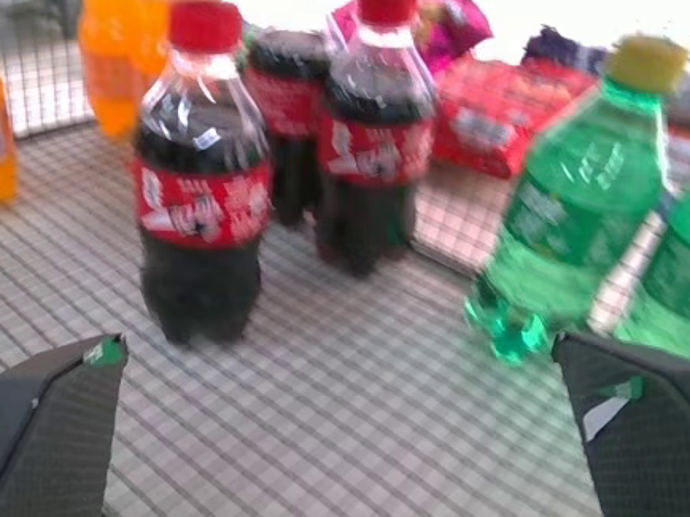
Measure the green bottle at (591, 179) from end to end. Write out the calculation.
Actual size ≈ 15.7 cm
Edges: (491, 344), (673, 45)
Size in the image = √((673 − 491)² + (344 − 45)²) = 350 px
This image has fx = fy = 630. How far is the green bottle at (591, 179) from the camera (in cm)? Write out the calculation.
Depth = focal length × actual size ÷ size in the image = 630 × 15.7 ÷ 350 = 28.3 cm
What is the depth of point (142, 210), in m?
0.282
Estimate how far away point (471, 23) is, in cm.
52.6
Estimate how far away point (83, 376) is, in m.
0.083
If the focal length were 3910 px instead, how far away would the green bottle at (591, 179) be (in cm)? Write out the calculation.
Depth = focal length × actual size ÷ size in the image = 3910 × 15.7 ÷ 350 = 175.4 cm
